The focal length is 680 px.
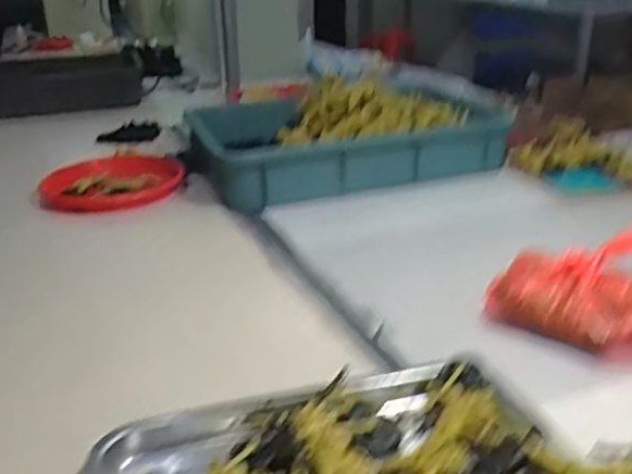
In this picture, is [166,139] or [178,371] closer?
[178,371]

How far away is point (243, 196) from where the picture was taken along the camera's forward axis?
3.484 feet

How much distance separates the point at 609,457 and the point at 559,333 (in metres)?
0.207

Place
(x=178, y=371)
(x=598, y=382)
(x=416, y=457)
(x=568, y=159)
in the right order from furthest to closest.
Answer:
(x=568, y=159) → (x=178, y=371) → (x=598, y=382) → (x=416, y=457)

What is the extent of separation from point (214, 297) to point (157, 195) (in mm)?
199

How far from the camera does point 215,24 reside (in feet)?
6.449

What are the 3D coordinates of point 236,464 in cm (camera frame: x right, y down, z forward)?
(-5.8, 16.7, 49.8)

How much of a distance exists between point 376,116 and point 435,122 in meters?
0.122

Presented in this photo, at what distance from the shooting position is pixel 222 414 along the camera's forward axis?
0.572 m

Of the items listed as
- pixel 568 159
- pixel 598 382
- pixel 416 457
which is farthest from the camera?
pixel 568 159

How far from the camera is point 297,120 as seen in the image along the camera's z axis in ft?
4.341

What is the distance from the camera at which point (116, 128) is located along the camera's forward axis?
147.3 centimetres

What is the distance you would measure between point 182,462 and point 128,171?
0.732m

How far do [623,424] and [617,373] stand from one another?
7.6cm

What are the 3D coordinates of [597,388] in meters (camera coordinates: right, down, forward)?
(0.255, 0.137, 0.629)

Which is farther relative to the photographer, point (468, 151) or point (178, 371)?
point (468, 151)

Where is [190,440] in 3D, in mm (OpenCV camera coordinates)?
(-102, 167, 554)

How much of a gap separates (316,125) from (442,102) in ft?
0.771

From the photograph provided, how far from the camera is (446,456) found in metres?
0.511

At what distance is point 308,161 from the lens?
3.480 ft

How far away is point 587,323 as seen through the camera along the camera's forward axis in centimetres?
66.5

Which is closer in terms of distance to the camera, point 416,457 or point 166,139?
point 416,457

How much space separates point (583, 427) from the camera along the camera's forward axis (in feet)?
1.903
